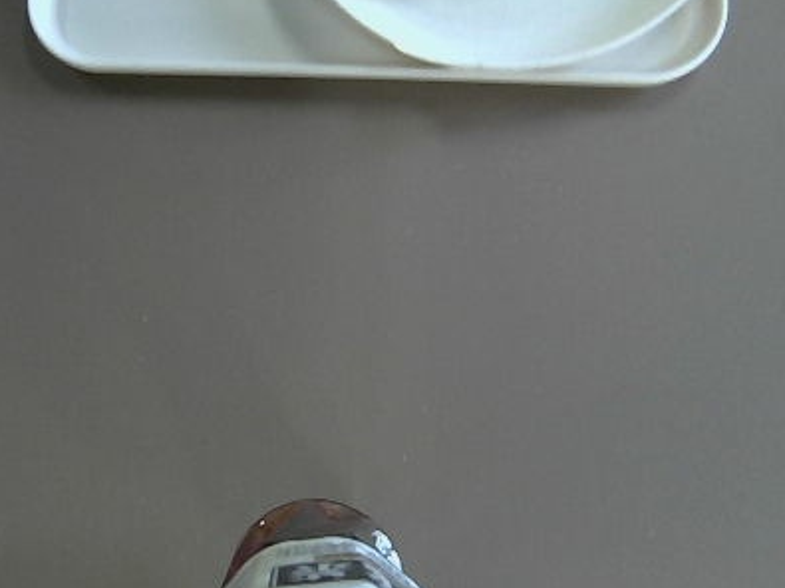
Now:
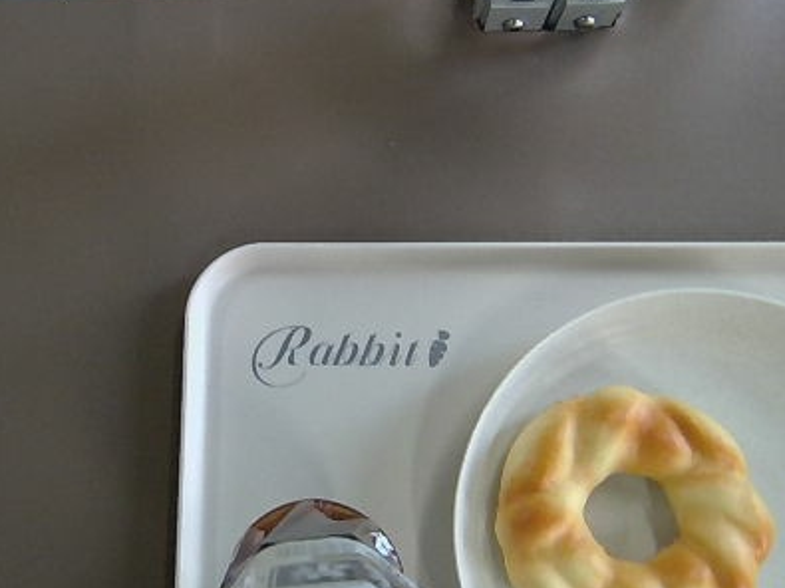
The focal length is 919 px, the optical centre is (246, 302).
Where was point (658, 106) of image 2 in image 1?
out of view
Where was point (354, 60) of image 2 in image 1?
out of view
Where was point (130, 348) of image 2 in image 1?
out of view
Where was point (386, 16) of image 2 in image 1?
out of view
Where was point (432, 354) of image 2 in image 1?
out of view
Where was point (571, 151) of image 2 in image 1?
out of view
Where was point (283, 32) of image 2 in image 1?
out of view
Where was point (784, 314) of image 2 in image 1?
out of view
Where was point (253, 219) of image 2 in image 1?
out of view
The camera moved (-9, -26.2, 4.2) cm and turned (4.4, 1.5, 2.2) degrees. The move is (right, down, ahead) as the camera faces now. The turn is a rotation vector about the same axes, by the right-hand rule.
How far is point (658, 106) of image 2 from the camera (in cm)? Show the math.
Same point in image 1: out of view, so can't triangulate
Depth by eye ≈ 43.1 cm
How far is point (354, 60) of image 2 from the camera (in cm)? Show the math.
Same point in image 1: out of view, so can't triangulate
Depth by eye ≈ 44.8 cm
